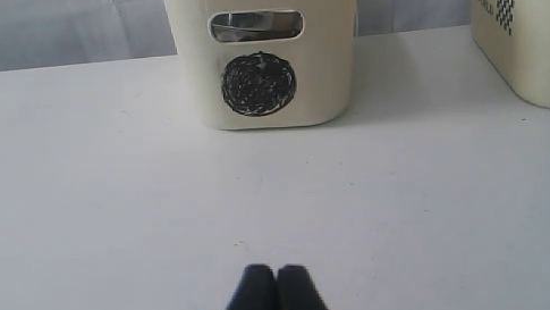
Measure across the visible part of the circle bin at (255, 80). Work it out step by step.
Physical size ≈ 15.8 cm
Opposite edges: (171, 29), (354, 18)
Size in the image = √((354 − 171)² + (29 − 18)²) = 183 px
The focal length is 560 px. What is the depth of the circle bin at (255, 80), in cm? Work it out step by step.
Distance from the camera = focal length × physical size ÷ size in the image = 560 × 15.8 ÷ 183 = 48.3 cm
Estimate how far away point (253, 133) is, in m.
0.528
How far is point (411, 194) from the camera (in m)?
0.425
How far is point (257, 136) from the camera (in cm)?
52.3
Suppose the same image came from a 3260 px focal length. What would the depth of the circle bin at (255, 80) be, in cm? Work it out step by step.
Distance from the camera = focal length × physical size ÷ size in the image = 3260 × 15.8 ÷ 183 = 281.5 cm
